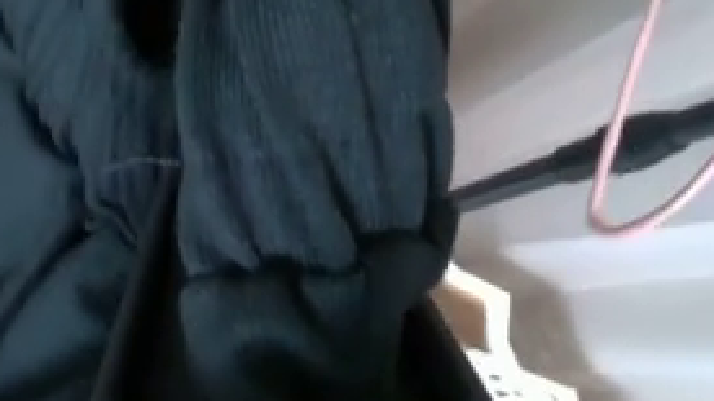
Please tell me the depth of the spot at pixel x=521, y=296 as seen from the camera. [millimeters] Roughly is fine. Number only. 1385
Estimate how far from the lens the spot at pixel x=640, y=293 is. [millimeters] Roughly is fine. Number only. 1166
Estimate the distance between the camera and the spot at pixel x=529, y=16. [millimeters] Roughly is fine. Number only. 1058
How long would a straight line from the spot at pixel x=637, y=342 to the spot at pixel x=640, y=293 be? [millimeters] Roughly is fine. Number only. 100
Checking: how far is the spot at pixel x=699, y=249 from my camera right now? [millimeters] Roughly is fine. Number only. 1024
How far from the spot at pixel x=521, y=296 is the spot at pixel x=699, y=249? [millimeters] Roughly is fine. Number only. 395
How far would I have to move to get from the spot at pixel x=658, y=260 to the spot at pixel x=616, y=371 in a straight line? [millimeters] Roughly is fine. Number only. 277
